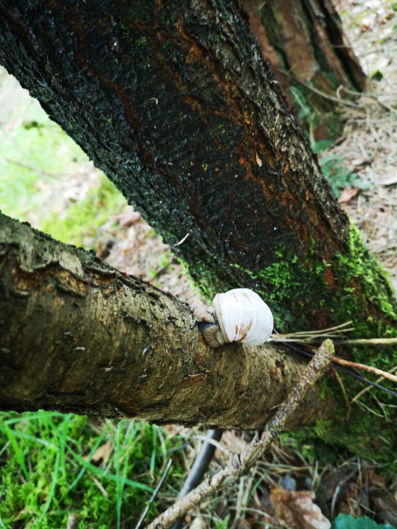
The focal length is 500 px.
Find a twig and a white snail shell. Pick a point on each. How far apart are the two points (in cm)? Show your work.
Twig: at (214, 443), depth ≈ 33.7 cm
White snail shell: at (243, 316), depth ≈ 27.7 cm
Offset across the image ≈ 9.4 cm
Depth offset = 33.7 − 27.7 = 6.0 cm
Straight-line distance = √(offset across the image² + depth offset²) = √(9.4² + 6.0²) = 11.2 cm
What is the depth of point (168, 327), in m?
0.264
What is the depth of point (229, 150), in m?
0.288
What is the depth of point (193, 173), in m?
0.295
